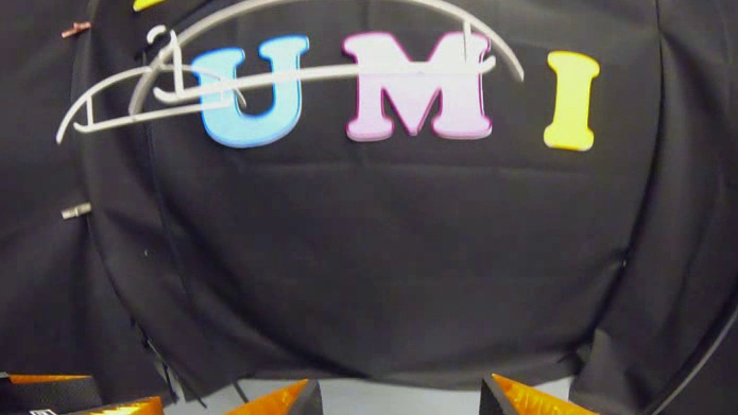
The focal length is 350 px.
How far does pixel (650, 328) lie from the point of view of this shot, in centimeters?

Around 72.1 cm.

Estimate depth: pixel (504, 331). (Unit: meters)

Approximately 0.968 m.

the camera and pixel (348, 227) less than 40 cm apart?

nope

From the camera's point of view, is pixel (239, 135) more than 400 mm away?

yep

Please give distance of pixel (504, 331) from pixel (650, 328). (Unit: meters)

Straight line: 0.502 m.

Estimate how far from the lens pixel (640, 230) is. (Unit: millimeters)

About 789 mm.

